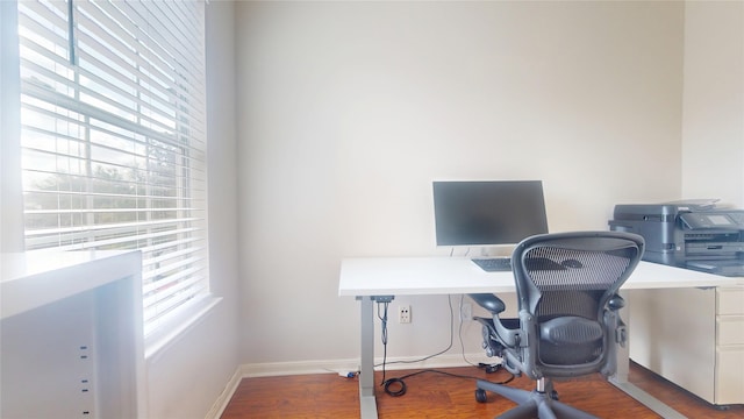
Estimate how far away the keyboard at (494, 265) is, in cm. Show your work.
Edge pixels: (472, 262), (510, 262)
True size ≈ 21.0 cm
Size in pixels = 510 - 472 = 38 px
Focal length ≈ 290 px
Distance from the camera = focal length * true size / size in pixels = 290 * 21.0 / 38 = 160.3 cm
